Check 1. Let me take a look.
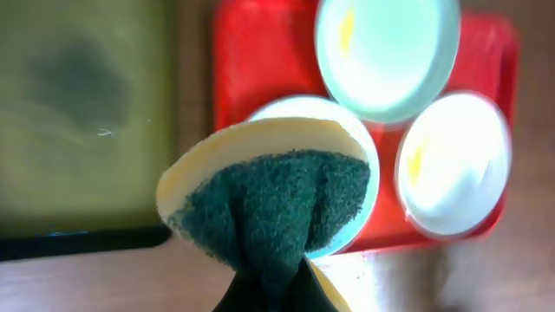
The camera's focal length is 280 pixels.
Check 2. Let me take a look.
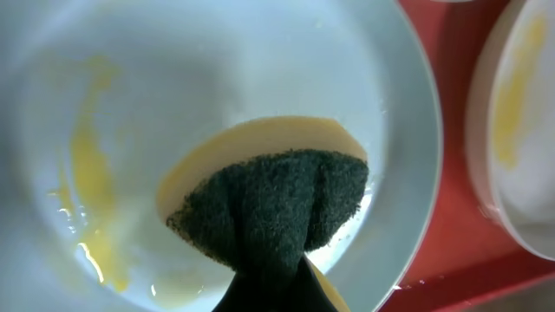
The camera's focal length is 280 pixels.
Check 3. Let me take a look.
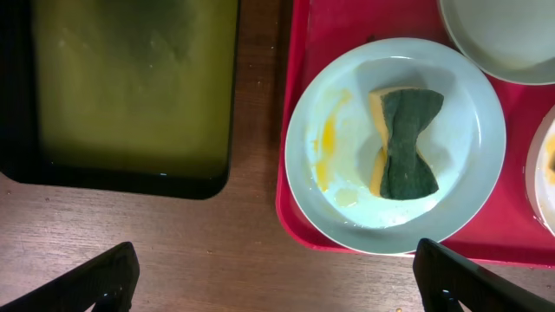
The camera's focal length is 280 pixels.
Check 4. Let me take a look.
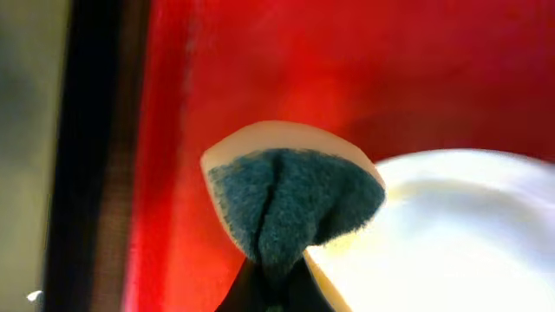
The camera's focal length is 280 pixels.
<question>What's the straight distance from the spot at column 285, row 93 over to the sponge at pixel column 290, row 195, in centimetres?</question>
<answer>Around 9.3cm.</answer>
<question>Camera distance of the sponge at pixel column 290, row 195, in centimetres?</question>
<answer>Somewhere near 7.0cm.</answer>
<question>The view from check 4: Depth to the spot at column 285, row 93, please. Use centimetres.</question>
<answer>Around 15.3cm.</answer>
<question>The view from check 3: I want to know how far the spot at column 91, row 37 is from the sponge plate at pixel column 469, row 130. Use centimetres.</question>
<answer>Looks like 34.3cm.</answer>
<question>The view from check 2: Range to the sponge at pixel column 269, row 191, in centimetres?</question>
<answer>I'd say 6.8cm.</answer>
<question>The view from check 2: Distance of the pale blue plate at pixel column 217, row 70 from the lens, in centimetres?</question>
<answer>Approximately 11.7cm.</answer>
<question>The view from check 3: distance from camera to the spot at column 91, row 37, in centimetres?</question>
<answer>The camera is 24.0cm from the spot at column 91, row 37.</answer>
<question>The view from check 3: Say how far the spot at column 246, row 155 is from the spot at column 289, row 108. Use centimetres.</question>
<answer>It comes to 5.9cm.</answer>
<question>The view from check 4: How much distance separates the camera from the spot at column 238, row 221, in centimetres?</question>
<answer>Somewhere near 6.9cm.</answer>
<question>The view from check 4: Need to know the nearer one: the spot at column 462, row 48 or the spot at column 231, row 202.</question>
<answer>The spot at column 231, row 202, it seems.</answer>
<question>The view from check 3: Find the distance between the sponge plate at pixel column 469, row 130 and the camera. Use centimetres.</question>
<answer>Maybe 25.2cm.</answer>
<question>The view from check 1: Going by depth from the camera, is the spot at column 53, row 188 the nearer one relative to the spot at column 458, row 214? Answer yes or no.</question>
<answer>yes</answer>
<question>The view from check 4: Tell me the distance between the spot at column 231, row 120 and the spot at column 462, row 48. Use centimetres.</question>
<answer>My estimate is 12.8cm.</answer>
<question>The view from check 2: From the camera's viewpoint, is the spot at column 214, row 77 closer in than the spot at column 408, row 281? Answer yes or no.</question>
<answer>yes</answer>
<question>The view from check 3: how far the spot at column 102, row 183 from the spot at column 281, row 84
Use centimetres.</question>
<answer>About 17.6cm.</answer>
